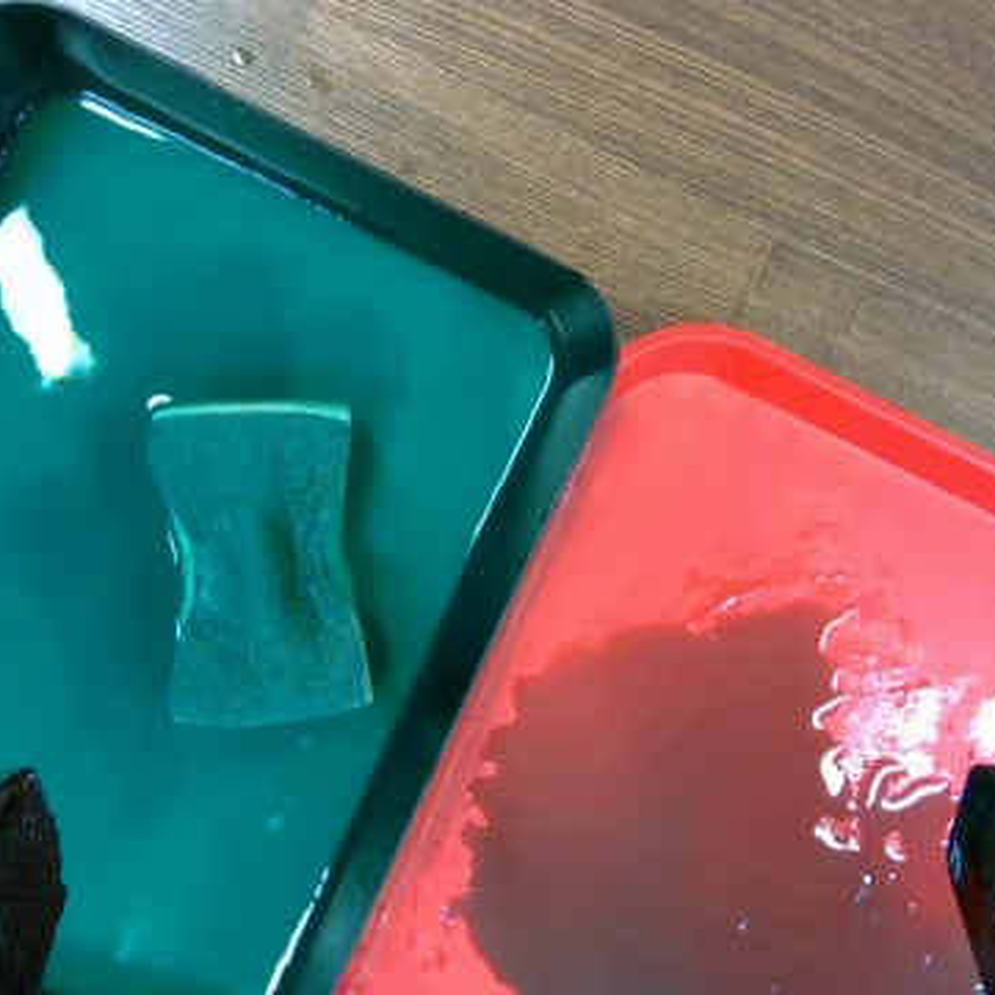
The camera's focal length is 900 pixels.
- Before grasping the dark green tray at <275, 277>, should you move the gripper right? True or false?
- false
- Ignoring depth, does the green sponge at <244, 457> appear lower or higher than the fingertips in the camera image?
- higher
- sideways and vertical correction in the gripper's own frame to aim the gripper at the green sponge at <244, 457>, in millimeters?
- 73 millimeters to the left / 27 millimeters down
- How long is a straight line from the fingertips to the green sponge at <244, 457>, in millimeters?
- 176 millimeters
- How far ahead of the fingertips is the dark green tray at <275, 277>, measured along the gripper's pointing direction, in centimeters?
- 19.7 centimeters
